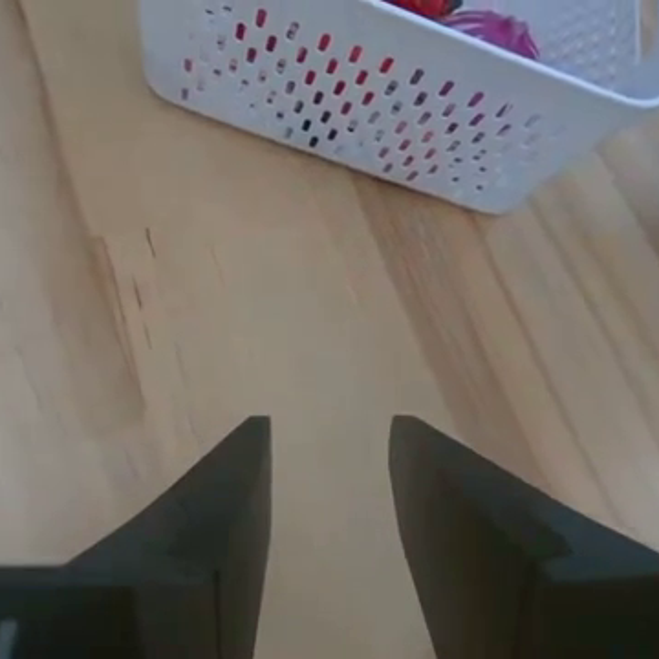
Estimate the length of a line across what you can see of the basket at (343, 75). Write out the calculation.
Actual size ≈ 16.9 cm
Edge pixels: (185, 106), (658, 106)
Size in the image = 658 − 185 = 473 px
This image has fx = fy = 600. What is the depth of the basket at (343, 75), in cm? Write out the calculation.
Depth = focal length × actual size ÷ size in the image = 600 × 16.9 ÷ 473 = 21.4 cm
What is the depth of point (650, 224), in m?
0.293
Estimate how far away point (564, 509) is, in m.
0.070
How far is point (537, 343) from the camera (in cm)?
25.1
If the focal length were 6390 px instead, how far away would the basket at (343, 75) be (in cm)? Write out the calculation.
Depth = focal length × actual size ÷ size in the image = 6390 × 16.9 ÷ 473 = 228.3 cm
